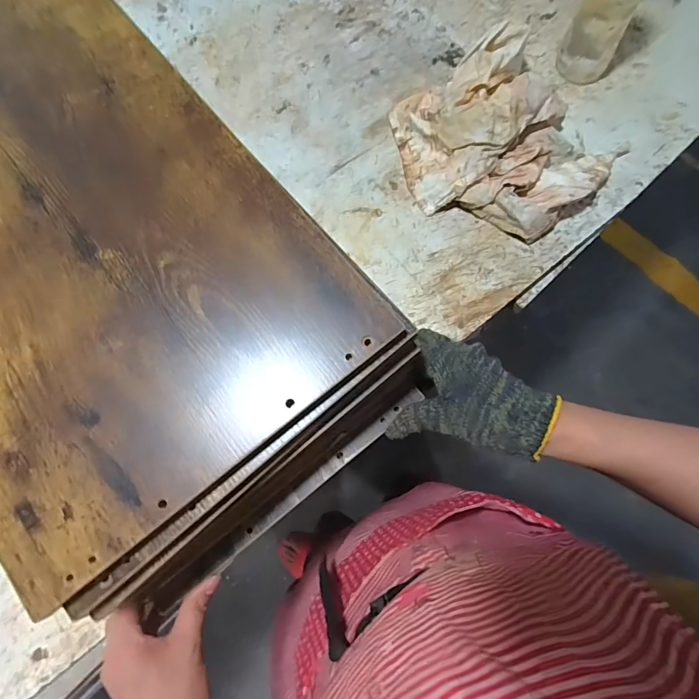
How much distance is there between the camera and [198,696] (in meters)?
0.300

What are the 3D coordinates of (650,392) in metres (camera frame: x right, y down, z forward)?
(0.988, 0.140, 1.399)

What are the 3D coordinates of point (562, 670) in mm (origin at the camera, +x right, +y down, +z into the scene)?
(87, 130, 173)

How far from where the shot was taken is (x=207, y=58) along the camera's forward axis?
53.3cm

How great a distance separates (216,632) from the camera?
1109 mm

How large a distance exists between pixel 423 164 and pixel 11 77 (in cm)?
38.0

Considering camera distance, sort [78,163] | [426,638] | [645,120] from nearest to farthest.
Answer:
1. [426,638]
2. [78,163]
3. [645,120]

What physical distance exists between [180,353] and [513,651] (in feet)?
0.792

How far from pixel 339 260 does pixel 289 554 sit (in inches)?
41.95

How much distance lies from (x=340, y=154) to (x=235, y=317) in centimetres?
30.3

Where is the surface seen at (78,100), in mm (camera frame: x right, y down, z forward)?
(-211, -194, 332)

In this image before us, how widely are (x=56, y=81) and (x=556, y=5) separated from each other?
61.7 cm

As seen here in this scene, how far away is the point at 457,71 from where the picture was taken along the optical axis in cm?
50.8

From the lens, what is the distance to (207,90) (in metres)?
0.516

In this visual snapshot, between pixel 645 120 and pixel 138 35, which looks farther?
pixel 645 120

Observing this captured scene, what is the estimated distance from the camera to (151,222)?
303 mm

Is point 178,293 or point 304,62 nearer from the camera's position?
point 178,293

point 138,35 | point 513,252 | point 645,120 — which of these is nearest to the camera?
point 138,35

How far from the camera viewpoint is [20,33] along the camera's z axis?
1.152 ft

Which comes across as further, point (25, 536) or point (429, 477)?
point (429, 477)

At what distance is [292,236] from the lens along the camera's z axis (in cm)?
30.0

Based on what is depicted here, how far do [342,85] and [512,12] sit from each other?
264 millimetres

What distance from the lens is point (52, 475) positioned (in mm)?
257
